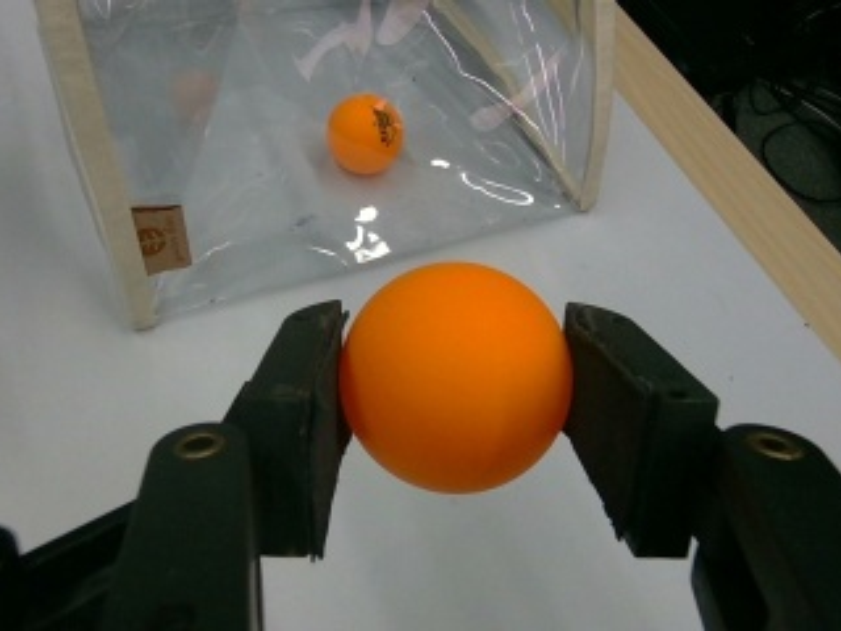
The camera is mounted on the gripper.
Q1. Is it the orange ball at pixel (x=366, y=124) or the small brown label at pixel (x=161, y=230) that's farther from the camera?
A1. I think the orange ball.

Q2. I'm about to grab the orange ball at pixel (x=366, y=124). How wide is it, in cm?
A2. 3.9 cm or so.

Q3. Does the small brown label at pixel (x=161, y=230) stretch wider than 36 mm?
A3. nope

